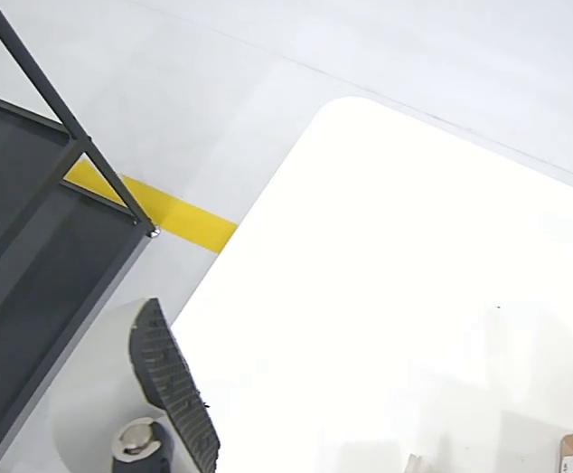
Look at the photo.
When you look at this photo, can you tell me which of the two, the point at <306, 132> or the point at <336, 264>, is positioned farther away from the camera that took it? The point at <306, 132>.
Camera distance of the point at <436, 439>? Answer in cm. Roughly 35.9 cm from the viewpoint.
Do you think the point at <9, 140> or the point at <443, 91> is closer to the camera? I'd say the point at <9, 140>.
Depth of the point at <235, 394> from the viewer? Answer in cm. 40.0 cm.
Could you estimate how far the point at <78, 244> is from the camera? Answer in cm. Roughly 118.0 cm from the viewpoint.
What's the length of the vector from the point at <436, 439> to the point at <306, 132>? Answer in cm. My estimate is 37.6 cm.
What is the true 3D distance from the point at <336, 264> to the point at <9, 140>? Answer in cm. Roughly 81.1 cm in a straight line.
